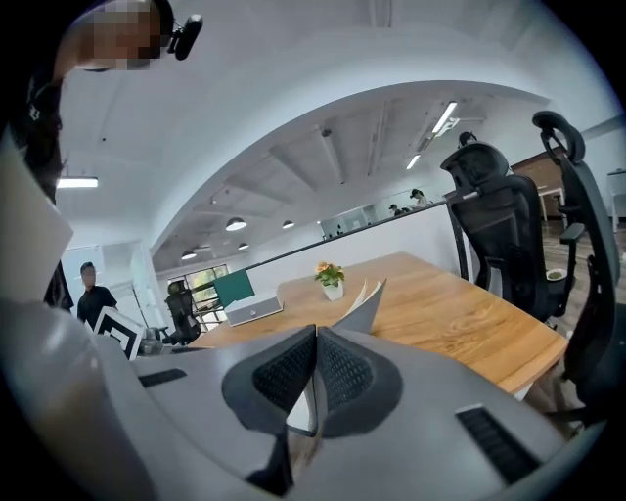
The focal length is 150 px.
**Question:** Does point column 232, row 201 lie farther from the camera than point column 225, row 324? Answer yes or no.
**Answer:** Yes

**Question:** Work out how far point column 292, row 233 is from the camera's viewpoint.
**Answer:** Point column 292, row 233 appears at a camera distance of 6.24 meters.

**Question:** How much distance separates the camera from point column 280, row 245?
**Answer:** From the lens, point column 280, row 245 is about 6.44 meters away.

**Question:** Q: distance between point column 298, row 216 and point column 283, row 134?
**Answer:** Point column 283, row 134 lies at a distance from point column 298, row 216 of about 4.90 meters.

